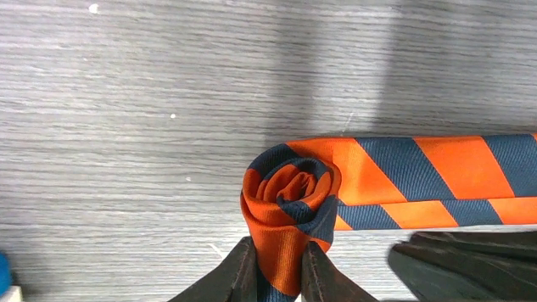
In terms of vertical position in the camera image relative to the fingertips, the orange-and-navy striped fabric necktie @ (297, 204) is further up.
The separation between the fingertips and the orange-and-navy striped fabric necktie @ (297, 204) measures 3.4 cm.
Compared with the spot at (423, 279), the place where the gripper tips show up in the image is higher.
